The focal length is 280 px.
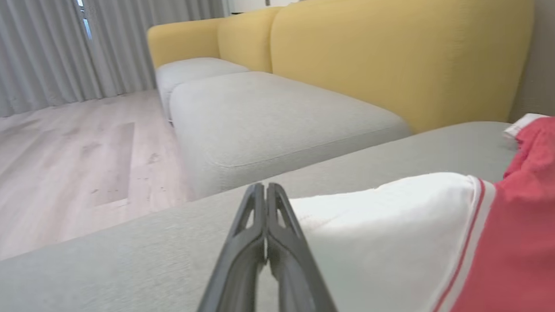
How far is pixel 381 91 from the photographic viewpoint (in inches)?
34.41

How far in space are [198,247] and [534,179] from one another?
0.951 feet

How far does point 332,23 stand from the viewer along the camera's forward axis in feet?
3.426

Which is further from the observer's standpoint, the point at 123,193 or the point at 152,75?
the point at 152,75

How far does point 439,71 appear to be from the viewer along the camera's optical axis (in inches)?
27.65

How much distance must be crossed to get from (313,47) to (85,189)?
46.24 inches

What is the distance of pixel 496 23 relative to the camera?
65.8 cm

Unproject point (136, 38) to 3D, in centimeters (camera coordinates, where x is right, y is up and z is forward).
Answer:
(-155.7, 130.4, 304.4)

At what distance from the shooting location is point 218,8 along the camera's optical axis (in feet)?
10.776

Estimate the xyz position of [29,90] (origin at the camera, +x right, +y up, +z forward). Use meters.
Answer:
(-2.624, 0.703, 2.792)

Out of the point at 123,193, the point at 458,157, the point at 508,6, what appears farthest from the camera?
the point at 123,193

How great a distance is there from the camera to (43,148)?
174.8 centimetres

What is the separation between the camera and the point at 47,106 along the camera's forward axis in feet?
9.524

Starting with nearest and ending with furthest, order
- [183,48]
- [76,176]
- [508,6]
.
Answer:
[508,6], [76,176], [183,48]

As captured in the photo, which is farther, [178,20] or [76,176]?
[178,20]

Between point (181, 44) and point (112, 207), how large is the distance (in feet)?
6.096

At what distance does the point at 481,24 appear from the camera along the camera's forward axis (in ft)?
2.124

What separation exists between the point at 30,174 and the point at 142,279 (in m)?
1.637

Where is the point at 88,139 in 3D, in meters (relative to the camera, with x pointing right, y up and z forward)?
(-1.283, 0.117, 1.825)

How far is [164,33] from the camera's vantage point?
7.924ft

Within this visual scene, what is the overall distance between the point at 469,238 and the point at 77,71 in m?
3.705

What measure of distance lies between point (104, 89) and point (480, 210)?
3.665 m

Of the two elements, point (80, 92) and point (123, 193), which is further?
point (80, 92)
